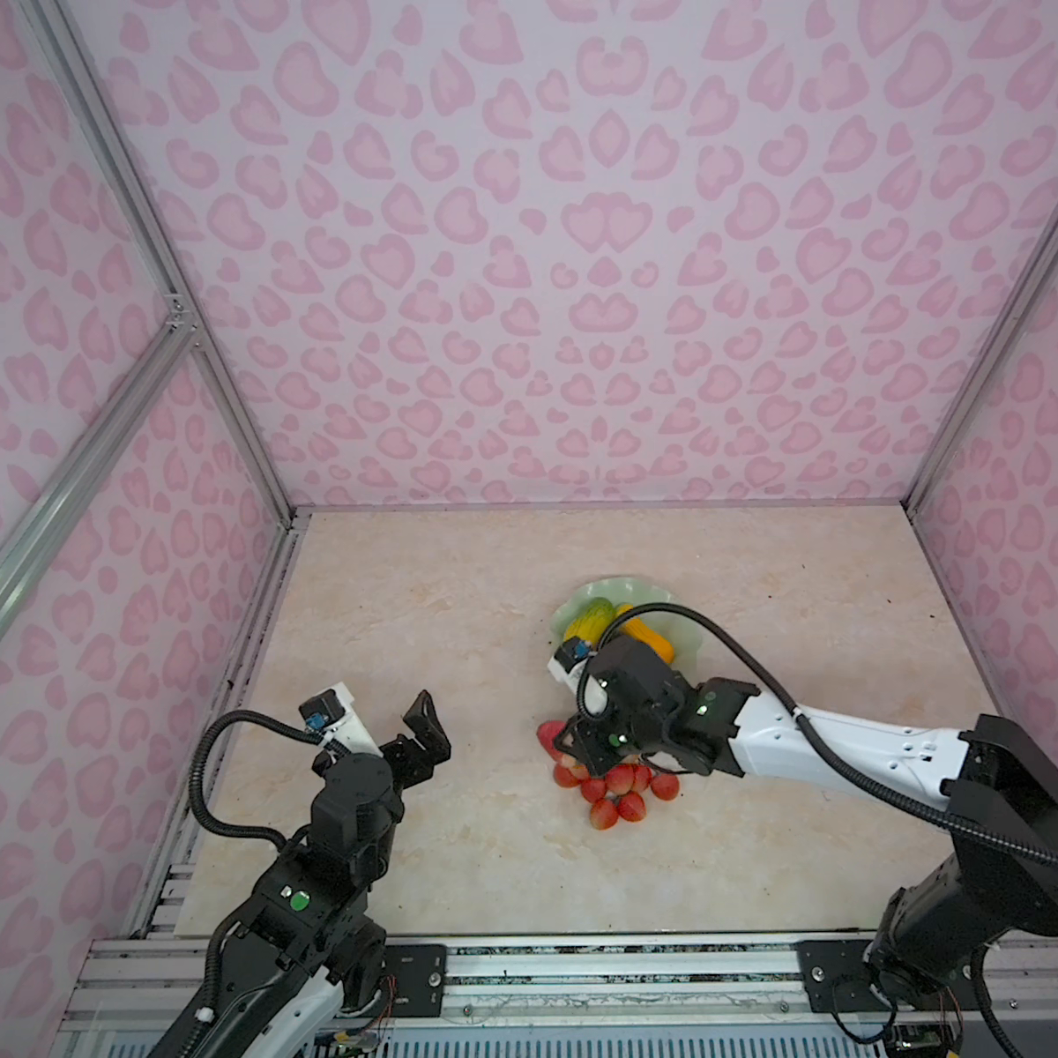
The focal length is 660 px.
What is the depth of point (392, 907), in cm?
80.6
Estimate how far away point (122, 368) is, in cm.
84.5
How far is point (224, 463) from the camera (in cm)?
109.0
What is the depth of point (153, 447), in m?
0.907
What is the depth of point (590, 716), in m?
0.719
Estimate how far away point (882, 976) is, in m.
0.657
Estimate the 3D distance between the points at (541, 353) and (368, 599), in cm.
49.3
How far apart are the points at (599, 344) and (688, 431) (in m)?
0.228
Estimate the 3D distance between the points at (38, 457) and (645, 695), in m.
0.697
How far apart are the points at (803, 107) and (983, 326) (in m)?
0.446
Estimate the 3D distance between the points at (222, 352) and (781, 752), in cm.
96.7
